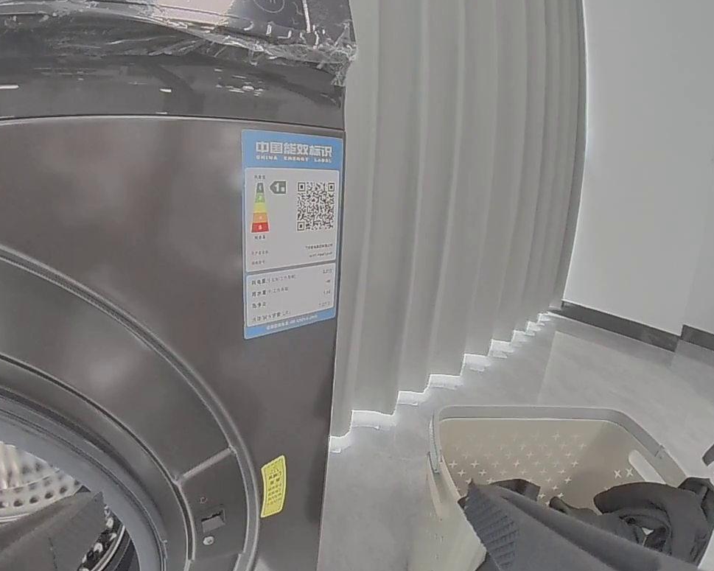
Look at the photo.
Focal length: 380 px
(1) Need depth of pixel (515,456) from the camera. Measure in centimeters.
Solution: 63.7
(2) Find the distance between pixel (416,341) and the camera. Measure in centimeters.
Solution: 120.2
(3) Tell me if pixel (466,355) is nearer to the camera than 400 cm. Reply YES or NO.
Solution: YES.
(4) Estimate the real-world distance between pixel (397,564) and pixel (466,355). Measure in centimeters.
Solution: 100.8
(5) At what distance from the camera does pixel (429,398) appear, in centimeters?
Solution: 128.8
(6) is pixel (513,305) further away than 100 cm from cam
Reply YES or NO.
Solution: YES.
